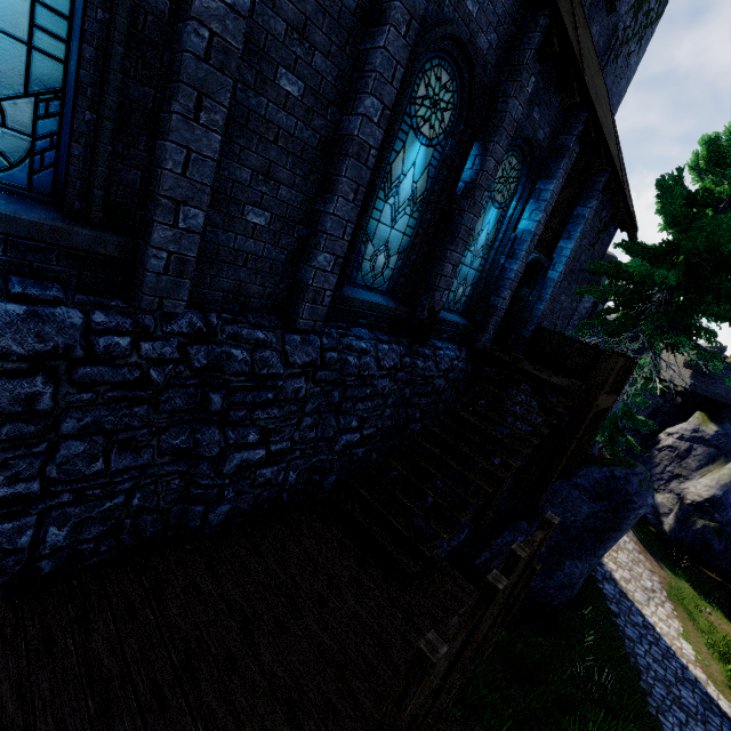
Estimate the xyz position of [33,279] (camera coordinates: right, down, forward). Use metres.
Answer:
(-3.10, -0.81, 3.42)

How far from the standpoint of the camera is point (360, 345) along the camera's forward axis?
20.8 feet

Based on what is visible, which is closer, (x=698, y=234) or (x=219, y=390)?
(x=219, y=390)

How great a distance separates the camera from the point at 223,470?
193 inches

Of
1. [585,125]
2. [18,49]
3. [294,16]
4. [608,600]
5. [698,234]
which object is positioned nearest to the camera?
[18,49]

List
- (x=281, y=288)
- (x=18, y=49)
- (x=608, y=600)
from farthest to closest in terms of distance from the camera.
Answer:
(x=608, y=600) → (x=281, y=288) → (x=18, y=49)

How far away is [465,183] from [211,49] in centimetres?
487

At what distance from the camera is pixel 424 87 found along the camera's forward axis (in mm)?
5543

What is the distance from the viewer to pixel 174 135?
3.32 metres

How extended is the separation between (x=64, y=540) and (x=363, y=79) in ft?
20.4

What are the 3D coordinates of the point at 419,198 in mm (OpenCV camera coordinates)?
(963, -2969, 6484)

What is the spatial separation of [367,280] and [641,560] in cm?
2046

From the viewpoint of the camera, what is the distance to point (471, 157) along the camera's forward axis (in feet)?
22.2

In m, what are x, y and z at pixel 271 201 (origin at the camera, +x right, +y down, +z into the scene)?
(-1.19, -2.08, 4.63)

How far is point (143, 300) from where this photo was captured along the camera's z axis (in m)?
3.74

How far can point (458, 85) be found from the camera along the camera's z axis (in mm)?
5977

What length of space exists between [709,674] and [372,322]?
17.7m

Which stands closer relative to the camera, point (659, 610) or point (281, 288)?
point (281, 288)

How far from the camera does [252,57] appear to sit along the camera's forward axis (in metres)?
3.84

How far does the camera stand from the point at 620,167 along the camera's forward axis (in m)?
12.0

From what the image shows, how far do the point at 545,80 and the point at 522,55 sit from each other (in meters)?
1.59

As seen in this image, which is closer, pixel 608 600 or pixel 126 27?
pixel 126 27

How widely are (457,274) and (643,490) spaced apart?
907 cm
